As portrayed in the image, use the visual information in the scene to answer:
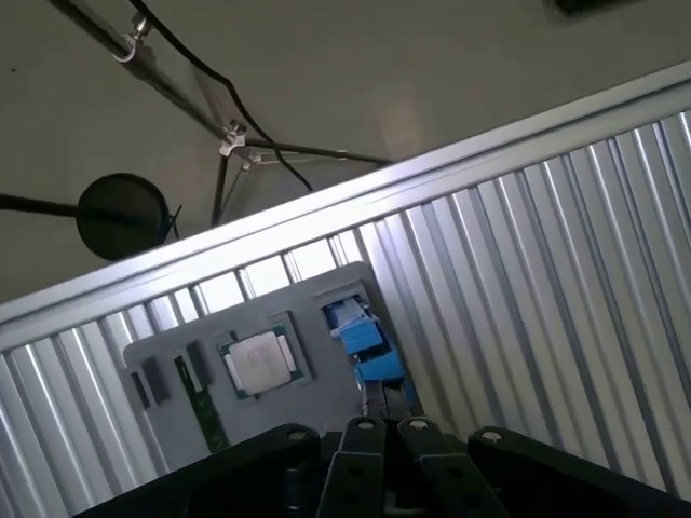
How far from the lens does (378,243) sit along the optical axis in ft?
1.13

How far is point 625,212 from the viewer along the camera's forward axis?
34.8 cm

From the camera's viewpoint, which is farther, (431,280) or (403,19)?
(403,19)

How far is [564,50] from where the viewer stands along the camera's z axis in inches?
44.83

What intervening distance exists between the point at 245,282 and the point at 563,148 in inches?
11.04

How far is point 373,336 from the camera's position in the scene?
0.19 m

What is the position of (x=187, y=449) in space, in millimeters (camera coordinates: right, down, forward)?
(-125, 146, 336)

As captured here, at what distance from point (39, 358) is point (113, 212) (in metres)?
0.85

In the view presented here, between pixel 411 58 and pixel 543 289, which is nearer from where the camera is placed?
pixel 543 289

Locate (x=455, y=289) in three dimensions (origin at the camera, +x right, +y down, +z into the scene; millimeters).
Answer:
(89, 20, 347)

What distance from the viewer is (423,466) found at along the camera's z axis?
0.09 metres

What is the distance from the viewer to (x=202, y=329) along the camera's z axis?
0.33 metres

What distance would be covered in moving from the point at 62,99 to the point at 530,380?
1295 millimetres

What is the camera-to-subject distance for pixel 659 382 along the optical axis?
0.35 m

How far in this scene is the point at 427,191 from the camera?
34.4 cm

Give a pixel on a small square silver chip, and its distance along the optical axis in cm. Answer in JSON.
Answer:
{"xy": [260, 363], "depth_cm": 32.6}

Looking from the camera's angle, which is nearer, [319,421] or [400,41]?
[319,421]

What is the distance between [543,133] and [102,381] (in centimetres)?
41.0
